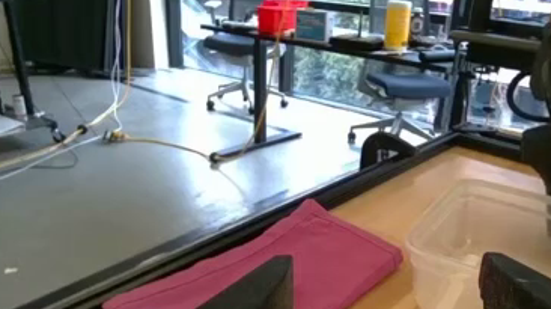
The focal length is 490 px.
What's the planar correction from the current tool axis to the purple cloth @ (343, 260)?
1.0 centimetres to the left; 14.5 centimetres down
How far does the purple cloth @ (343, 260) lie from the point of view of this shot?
~43.2 centimetres
